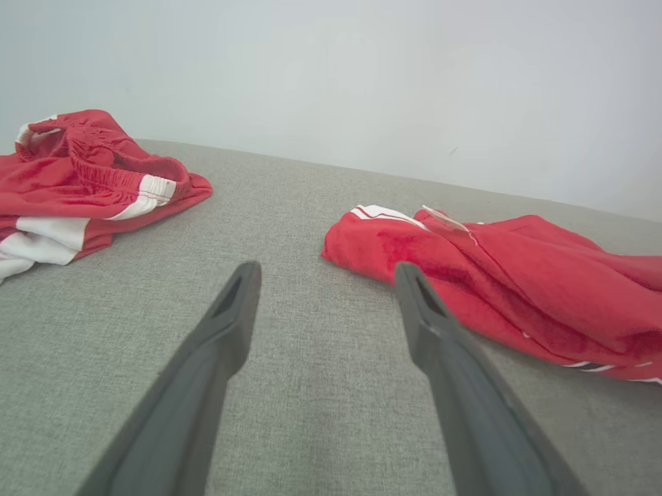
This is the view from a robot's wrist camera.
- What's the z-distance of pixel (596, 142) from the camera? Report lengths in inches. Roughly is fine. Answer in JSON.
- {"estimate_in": 25}
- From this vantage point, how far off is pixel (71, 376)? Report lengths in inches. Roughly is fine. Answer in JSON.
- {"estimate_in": 6}
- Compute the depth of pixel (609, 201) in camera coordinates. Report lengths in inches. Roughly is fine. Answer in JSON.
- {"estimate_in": 27}
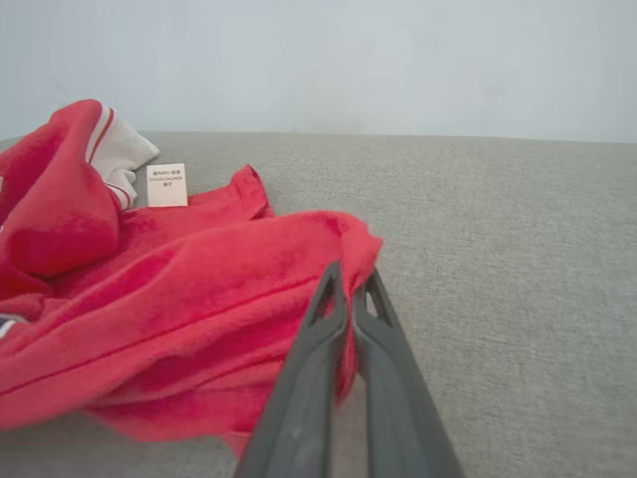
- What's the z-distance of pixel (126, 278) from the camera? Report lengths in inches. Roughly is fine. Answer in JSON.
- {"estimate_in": 7}
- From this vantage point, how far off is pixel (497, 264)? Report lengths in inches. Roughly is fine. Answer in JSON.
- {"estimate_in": 8}
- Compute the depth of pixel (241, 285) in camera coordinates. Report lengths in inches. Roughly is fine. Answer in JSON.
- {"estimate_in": 6}
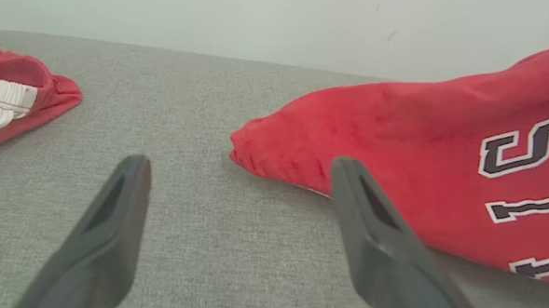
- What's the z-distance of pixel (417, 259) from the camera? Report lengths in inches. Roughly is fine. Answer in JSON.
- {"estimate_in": 3}
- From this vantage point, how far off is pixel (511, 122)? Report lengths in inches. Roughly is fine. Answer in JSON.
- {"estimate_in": 10}
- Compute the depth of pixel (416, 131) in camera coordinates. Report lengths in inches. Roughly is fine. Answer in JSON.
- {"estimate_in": 10}
